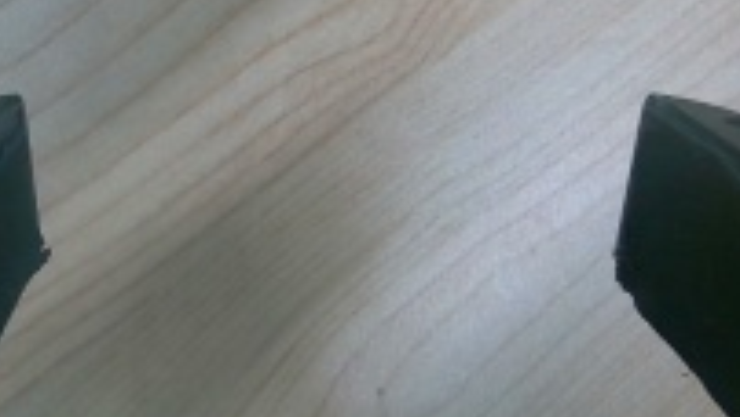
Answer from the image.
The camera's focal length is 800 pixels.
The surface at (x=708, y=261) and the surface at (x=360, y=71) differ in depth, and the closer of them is the surface at (x=708, y=261).
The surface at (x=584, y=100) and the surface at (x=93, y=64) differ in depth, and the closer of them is the surface at (x=93, y=64).
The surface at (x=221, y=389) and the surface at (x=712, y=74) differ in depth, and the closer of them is the surface at (x=221, y=389).
